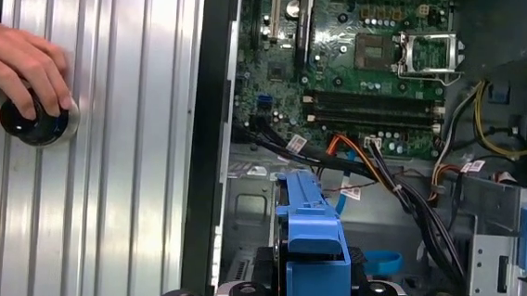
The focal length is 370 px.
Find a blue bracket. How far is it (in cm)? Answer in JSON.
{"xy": [318, 278], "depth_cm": 12.0}
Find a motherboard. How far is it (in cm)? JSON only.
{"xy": [345, 37], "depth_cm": 42.6}
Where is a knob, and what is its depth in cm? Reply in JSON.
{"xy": [48, 130], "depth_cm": 40.4}
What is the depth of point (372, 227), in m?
0.431
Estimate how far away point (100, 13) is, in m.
0.446
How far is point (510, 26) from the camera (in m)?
0.320
